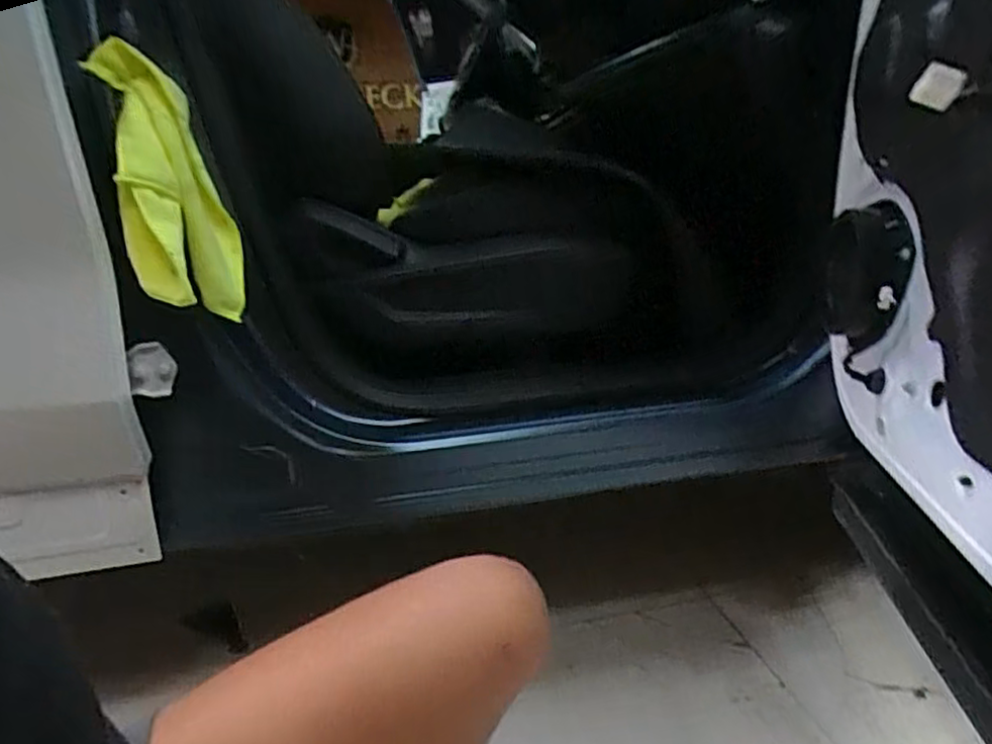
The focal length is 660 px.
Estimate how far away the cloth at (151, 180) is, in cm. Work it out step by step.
Edge pixels: (117, 36), (184, 308)
True span ≈ 30.8 cm
Span in the image = √((184 - 117)² + (308 - 36)²) = 280 px
Distance from the camera = focal length · true span / span in the image = 660 · 30.8 / 280 = 72.6 cm
